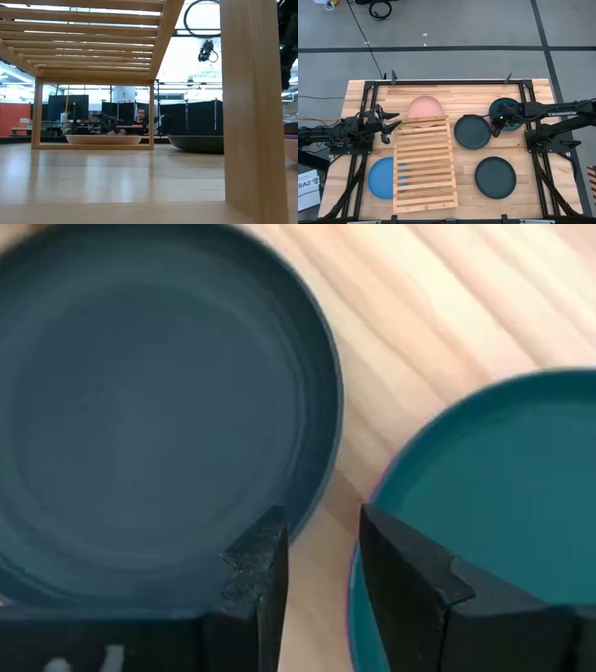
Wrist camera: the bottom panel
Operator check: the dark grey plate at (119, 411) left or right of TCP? left
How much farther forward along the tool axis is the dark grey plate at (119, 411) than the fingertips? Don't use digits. ten centimetres
